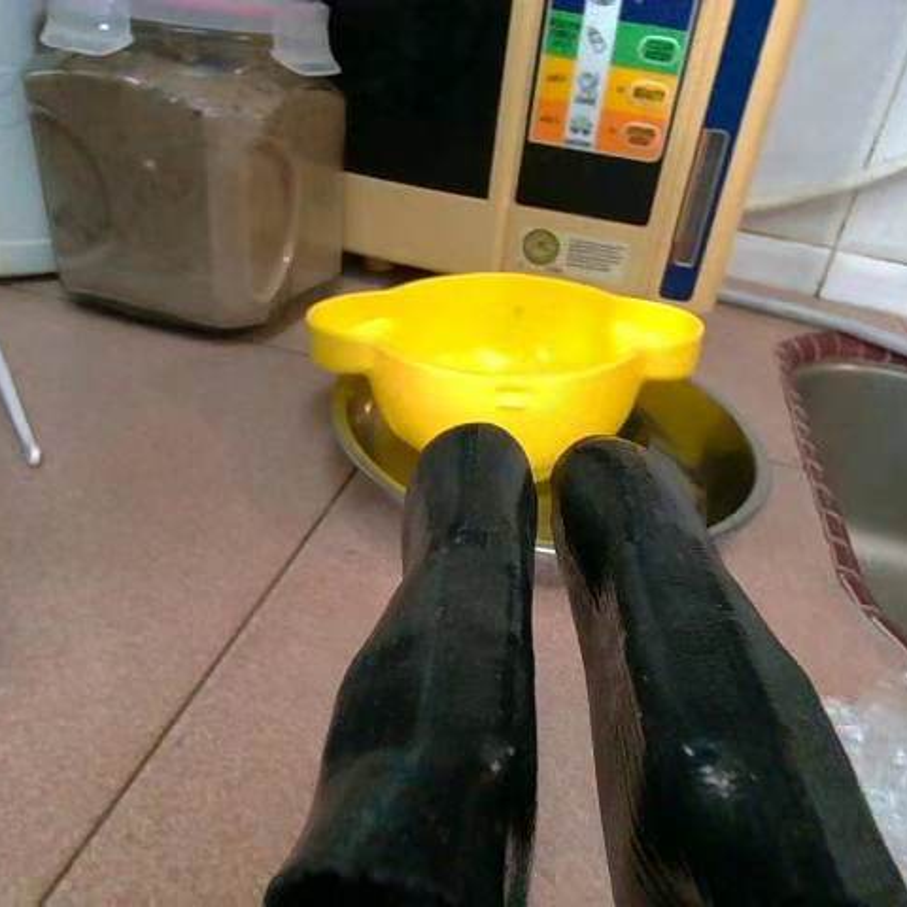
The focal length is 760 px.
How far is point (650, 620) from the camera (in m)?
0.066
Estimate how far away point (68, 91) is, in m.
0.300
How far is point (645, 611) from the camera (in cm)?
6.8
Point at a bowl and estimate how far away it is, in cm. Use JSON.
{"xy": [507, 348], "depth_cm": 32.1}
